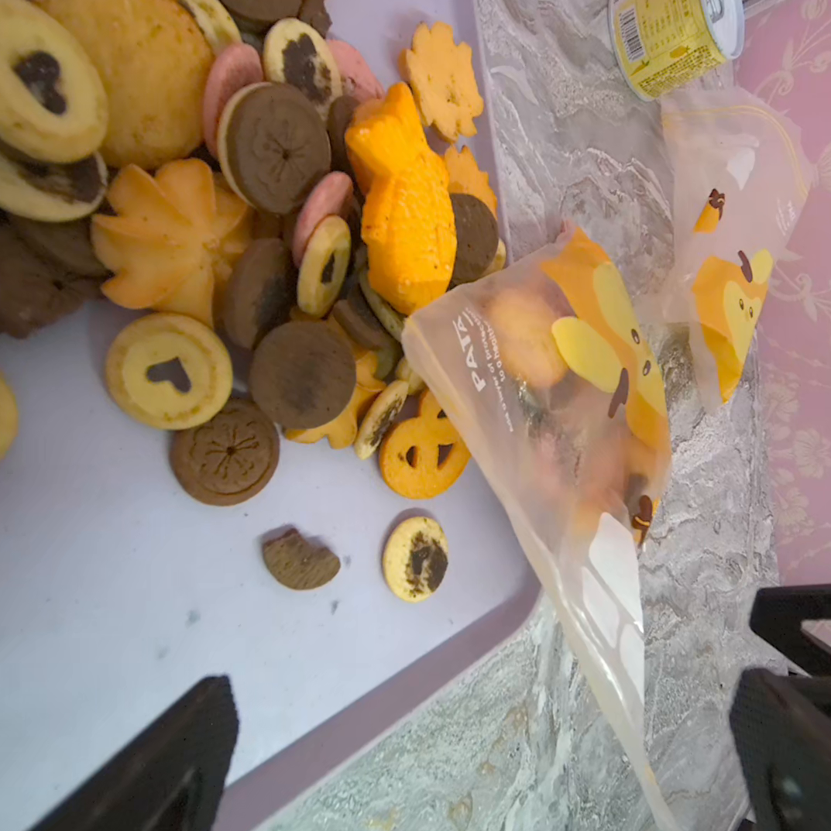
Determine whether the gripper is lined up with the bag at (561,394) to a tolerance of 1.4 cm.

No.

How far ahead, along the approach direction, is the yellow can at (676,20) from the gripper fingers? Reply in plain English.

In the gripper's forward direction, the gap from the tips to the yellow can at (676,20) measures 33.1 cm.

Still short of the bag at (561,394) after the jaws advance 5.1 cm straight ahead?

Yes.

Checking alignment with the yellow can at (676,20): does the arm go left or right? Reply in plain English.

From the hand's current position, the yellow can at (676,20) is to the right.

